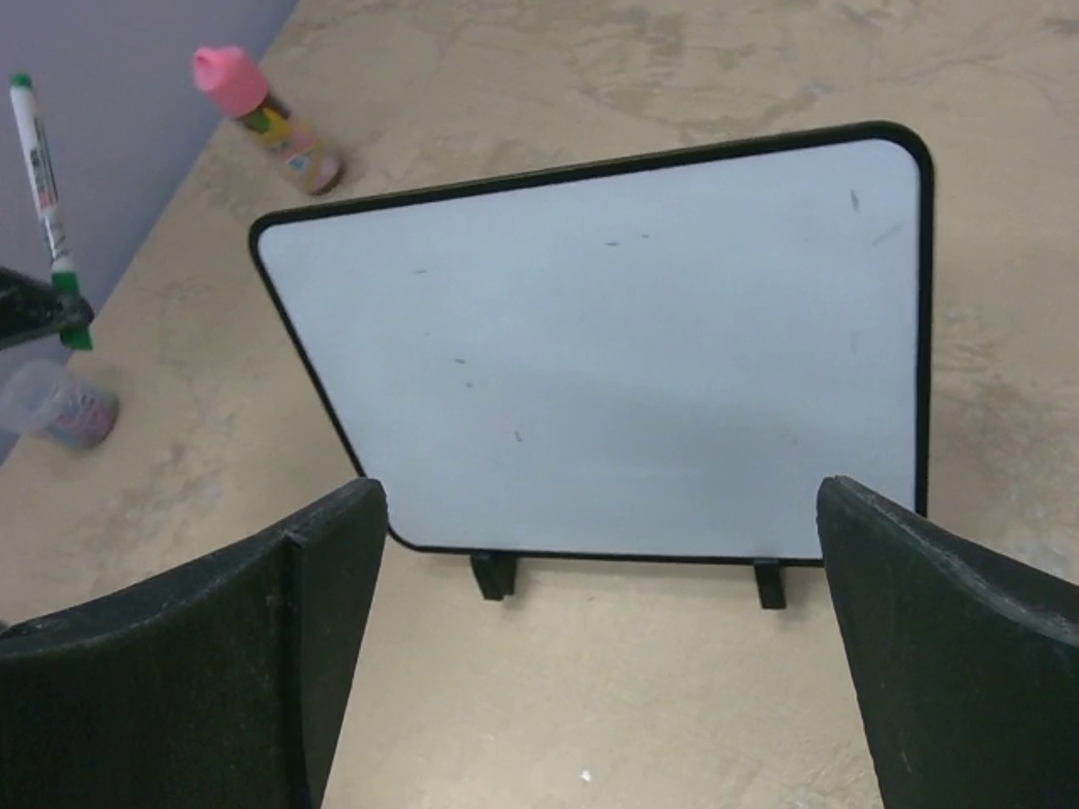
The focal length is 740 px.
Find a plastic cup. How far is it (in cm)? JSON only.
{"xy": [61, 408], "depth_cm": 55.9}
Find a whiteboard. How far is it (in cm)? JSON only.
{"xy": [612, 341], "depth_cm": 32.2}
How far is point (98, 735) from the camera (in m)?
0.064
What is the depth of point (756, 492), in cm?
35.0
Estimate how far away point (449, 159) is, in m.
0.591
